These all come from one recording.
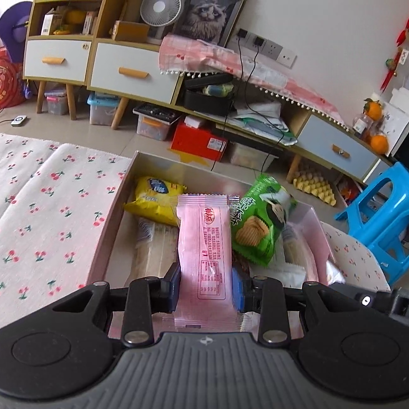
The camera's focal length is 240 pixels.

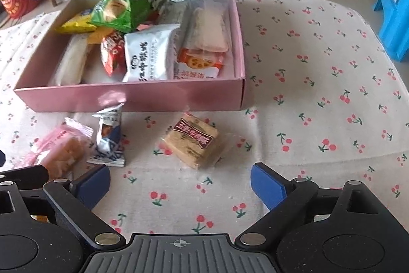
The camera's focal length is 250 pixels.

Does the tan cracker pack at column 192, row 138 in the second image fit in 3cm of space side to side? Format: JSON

{"result": false}

